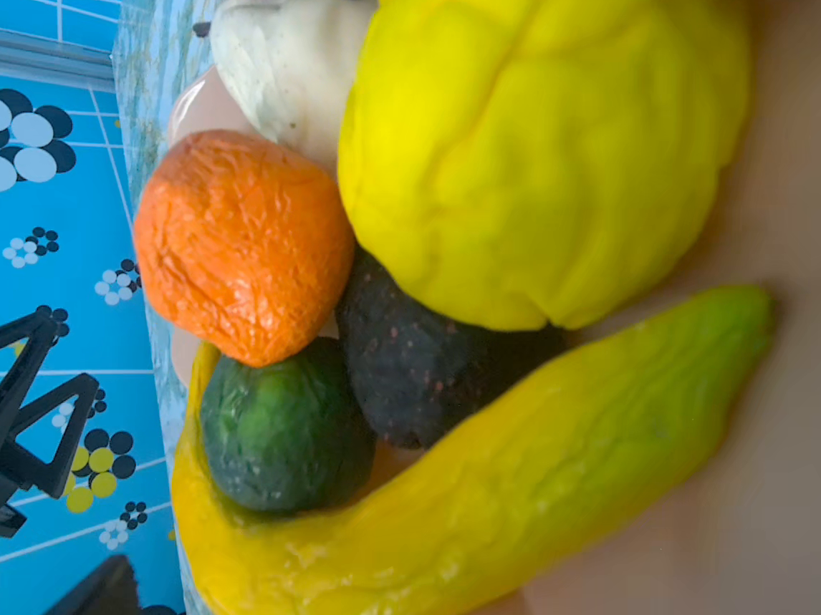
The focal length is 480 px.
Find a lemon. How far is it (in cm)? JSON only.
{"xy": [551, 94], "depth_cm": 6.3}
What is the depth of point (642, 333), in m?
0.076
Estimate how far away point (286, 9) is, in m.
0.110
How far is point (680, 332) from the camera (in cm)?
7.3
